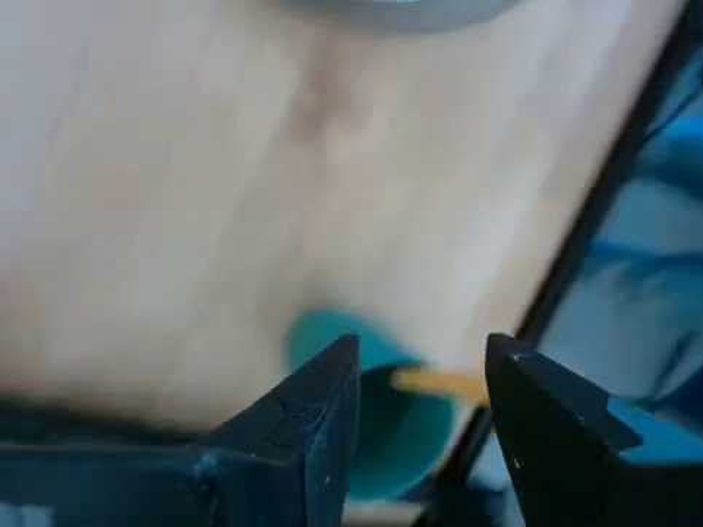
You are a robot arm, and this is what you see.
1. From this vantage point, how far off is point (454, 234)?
About 348 millimeters
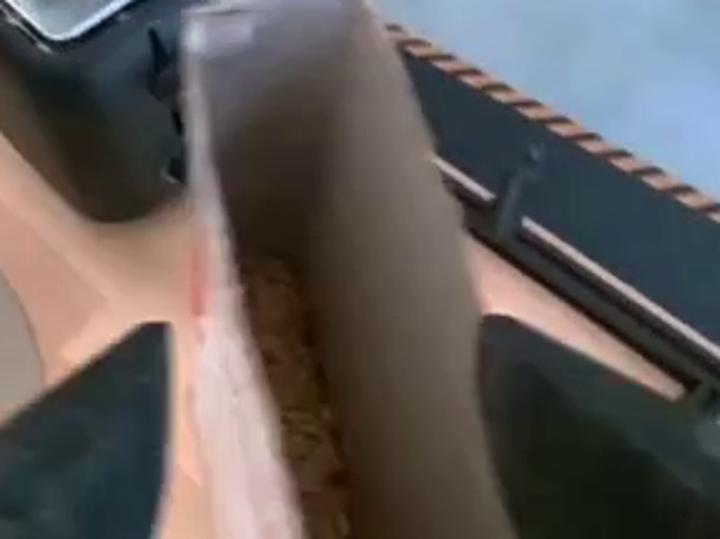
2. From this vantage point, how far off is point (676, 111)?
About 1669 millimeters
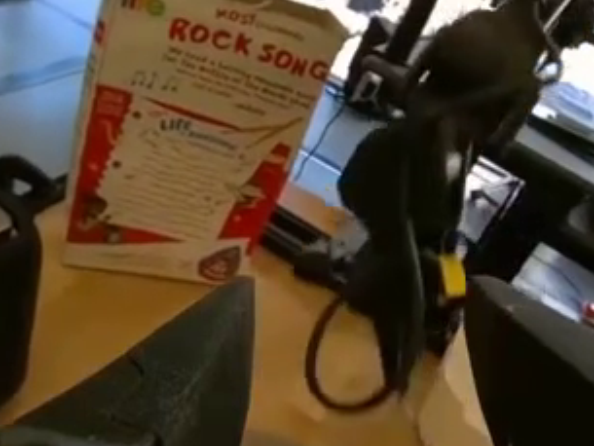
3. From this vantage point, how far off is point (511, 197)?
About 1084 millimeters
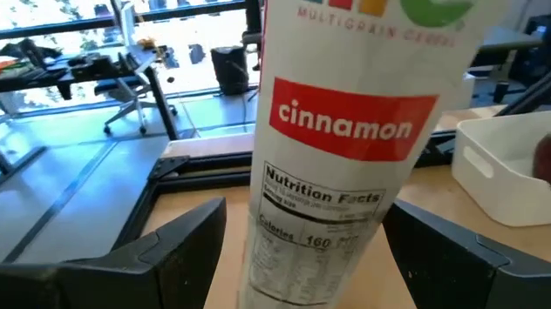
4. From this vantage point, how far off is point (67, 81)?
About 1613 millimeters
